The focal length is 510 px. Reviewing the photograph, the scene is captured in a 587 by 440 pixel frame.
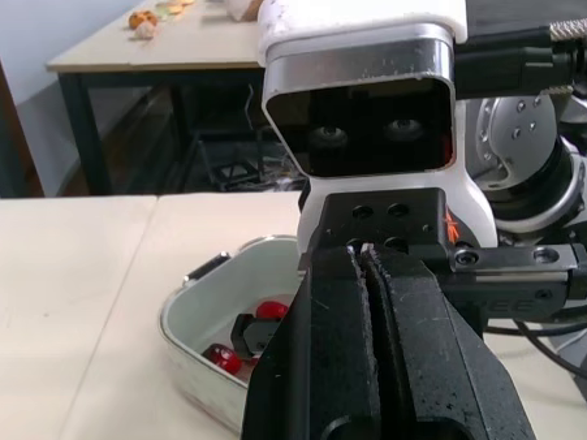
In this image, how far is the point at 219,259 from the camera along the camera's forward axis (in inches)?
16.40

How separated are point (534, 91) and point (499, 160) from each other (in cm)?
13.7

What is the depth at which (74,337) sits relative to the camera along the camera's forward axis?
0.454 meters

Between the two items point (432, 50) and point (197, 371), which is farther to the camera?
point (197, 371)

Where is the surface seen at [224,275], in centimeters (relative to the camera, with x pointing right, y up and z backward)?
(-5.6, -4.5, -42.3)

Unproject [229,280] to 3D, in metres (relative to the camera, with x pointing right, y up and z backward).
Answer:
(-0.053, -0.051, -0.431)

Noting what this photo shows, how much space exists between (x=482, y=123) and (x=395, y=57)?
5.41 inches

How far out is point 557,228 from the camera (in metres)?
0.297

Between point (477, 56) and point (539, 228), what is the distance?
21.2 cm

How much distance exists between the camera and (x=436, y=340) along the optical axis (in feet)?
0.214

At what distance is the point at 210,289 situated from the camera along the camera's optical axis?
41.3 cm

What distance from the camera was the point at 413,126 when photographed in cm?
12.2

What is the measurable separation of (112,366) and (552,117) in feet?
1.208

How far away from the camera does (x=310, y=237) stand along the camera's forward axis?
0.509 feet

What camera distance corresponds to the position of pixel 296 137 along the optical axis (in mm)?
129

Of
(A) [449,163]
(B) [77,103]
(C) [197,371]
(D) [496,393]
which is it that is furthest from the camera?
(B) [77,103]

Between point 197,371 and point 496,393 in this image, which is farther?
point 197,371

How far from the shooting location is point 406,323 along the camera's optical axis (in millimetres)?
67

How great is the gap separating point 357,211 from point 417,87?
0.045 m

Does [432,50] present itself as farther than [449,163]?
No

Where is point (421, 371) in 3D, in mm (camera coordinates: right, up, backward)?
(15, -18, -61)

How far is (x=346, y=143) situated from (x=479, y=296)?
0.056 meters

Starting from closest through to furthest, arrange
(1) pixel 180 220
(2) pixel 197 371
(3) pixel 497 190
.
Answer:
(3) pixel 497 190 → (2) pixel 197 371 → (1) pixel 180 220
